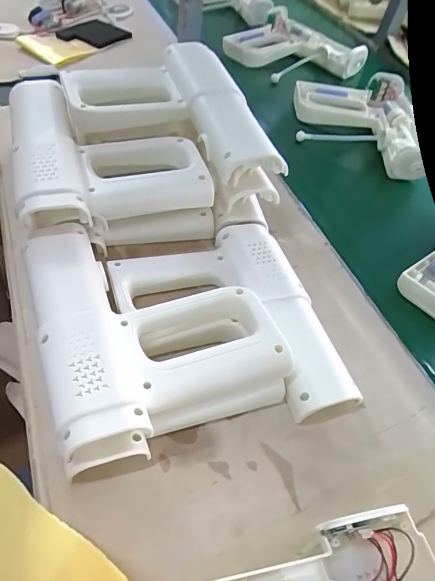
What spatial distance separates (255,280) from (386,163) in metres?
0.33

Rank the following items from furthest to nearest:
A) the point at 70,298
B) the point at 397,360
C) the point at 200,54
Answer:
1. the point at 200,54
2. the point at 397,360
3. the point at 70,298

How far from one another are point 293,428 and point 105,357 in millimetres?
164

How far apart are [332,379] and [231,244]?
16.6cm

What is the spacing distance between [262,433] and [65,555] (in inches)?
6.46

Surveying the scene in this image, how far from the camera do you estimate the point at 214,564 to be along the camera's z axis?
0.875 feet

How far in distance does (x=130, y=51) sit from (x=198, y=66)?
1.282ft

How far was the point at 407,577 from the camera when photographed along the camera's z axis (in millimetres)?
258

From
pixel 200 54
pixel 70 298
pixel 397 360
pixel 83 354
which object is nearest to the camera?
pixel 83 354

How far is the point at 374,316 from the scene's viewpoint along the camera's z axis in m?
0.41

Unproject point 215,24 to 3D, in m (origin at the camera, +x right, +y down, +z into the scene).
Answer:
(-0.005, -0.571, 0.870)

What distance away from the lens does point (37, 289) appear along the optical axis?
0.33m

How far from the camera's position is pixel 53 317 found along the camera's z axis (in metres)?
0.31

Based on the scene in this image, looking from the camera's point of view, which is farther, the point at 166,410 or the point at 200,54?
the point at 200,54

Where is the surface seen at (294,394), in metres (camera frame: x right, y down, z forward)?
(0.063, 0.084, 0.323)

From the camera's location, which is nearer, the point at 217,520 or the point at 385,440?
the point at 217,520

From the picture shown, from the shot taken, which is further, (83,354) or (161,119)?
(161,119)

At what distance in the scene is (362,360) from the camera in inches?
14.74

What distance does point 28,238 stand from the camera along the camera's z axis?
0.36 meters

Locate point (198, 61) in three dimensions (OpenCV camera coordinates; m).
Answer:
(-0.020, -0.240, 0.425)

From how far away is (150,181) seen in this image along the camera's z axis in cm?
38.3

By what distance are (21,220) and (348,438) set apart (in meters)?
0.33

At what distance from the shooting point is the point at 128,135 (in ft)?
1.41
